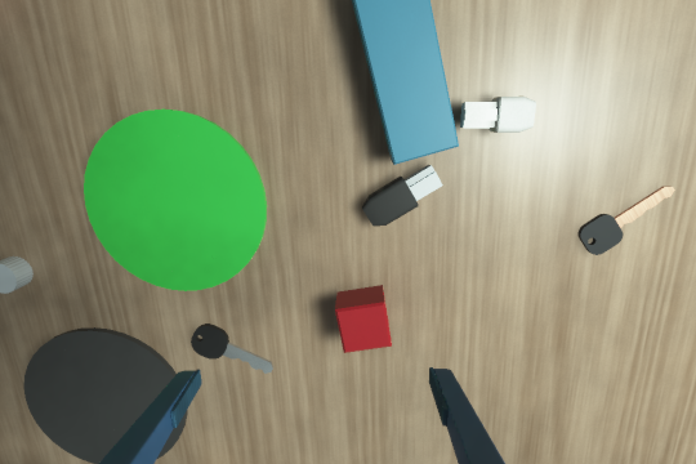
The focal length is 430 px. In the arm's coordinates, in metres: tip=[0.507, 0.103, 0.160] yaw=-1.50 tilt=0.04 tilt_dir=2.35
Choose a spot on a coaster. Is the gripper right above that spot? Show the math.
Coaster: at (175, 200)
Going straight down, the gripper lands at: (338, 245)
Gap right in the image ≈ -0.086 m
Gap up in the image ≈ 0.026 m
Image right, in the arm's axes = (cos(yaw), sin(yaw)) = (cos(-1.50), sin(-1.50)) = (0.071, -0.997)
Image up, in the arm's axes = (-sin(yaw), cos(yaw)) = (0.997, 0.071)
Move = gap right × image right + gap up × image up = -0.086 × (0.071, -0.997) + 0.026 × (0.997, 0.071) = (0.020, 0.088) m
Target = tip + move = (0.507, 0.103) + (0.020, 0.088) = (0.527, 0.191) m
Length of the move = √(0.020² + 0.088²) = 0.090 m
Lined up (within 0.02 m)? 0.090 ≥ 0.02, so no
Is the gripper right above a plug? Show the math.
Plug: at (400, 196)
Going straight down, the gripper lands at: (338, 245)
Gap right in the image ≈ 0.031 m
Gap up in the image ≈ 0.029 m
Image right, in the arm's axes = (cos(yaw), sin(yaw)) = (cos(-1.50), sin(-1.50)) = (0.071, -0.997)
Image up, in the arm's axes = (-sin(yaw), cos(yaw)) = (0.997, 0.071)
Move = gap right × image right + gap up × image up = 0.031 × (0.071, -0.997) + 0.029 × (0.997, 0.071) = (0.031, -0.029) m
Target = tip + move = (0.507, 0.103) + (0.031, -0.029) = (0.538, 0.074) m
Length of the move = √(0.031² + (-0.029)²) = 0.042 m
Lined up (within 0.02 m)? 0.042 ≥ 0.02, so no
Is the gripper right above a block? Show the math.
Block: at (362, 319)
Going straight down, the gripper lands at: (338, 245)
Gap right in the image ≈ 0.013 m
Gap up in the image ≈ -0.032 m
Image right, in the arm's axes = (cos(yaw), sin(yaw)) = (cos(-1.50), sin(-1.50)) = (0.071, -0.997)
Image up, in the arm's axes = (-sin(yaw), cos(yaw)) = (0.997, 0.071)
Move = gap right × image right + gap up × image up = 0.013 × (0.071, -0.997) + (-0.032) × (0.997, 0.071) = (-0.031, -0.015) m
Target = tip + move = (0.507, 0.103) + (-0.031, -0.015) = (0.476, 0.088) m
Length of the move = √((-0.031)² + (-0.015)²) = 0.034 m
Lined up (within 0.02 m)? 0.034 ≥ 0.02, so no
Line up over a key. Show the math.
Key: at (222, 346)
Going straight down, the gripper lands at: (338, 245)
Gap right in the image ≈ -0.071 m
Gap up in the image ≈ -0.061 m
Image right, in the arm's axes = (cos(yaw), sin(yaw)) = (cos(-1.50), sin(-1.50)) = (0.071, -0.997)
Image up, in the arm's axes = (-sin(yaw), cos(yaw)) = (0.997, 0.071)
Move = gap right × image right + gap up × image up = -0.071 × (0.071, -0.997) + (-0.061) × (0.997, 0.071) = (-0.066, 0.066) m
Target = tip + move = (0.507, 0.103) + (-0.066, 0.066) = (0.441, 0.169) m
Length of the move = √((-0.066)² + 0.066²) = 0.093 m
Already lined up (within 0.02 m)? 0.093 ≥ 0.02, so no
